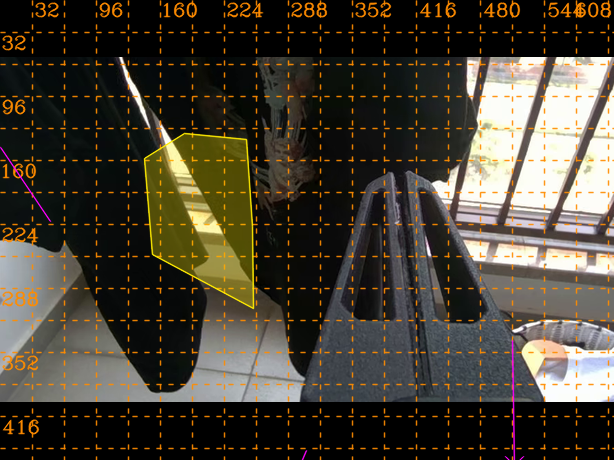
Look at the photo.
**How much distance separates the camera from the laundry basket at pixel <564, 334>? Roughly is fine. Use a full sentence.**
Seen from the camera, the laundry basket at pixel <564, 334> lies at a depth of 91cm.

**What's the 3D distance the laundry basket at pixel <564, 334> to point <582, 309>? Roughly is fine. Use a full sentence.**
The actual distance between the laundry basket at pixel <564, 334> and point <582, 309> is close to 38cm.

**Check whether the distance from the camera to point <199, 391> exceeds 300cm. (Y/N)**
N

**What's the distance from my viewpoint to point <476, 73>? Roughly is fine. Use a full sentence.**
The depth of point <476, 73> is 93cm.

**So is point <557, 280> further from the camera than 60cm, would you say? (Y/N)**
Y

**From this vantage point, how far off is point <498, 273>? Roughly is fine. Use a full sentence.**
The scene depth at point <498, 273> is 116cm.

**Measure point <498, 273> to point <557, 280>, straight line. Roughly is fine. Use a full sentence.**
Between point <498, 273> and point <557, 280>, the distance is 16cm.

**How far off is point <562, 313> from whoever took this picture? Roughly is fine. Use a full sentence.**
In camera coordinates, point <562, 313> has a depth of 123cm.

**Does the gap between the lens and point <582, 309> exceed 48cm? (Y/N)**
Y

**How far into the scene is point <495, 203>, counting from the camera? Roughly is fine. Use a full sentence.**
In this image, the depth of point <495, 203> is roughly 118cm.

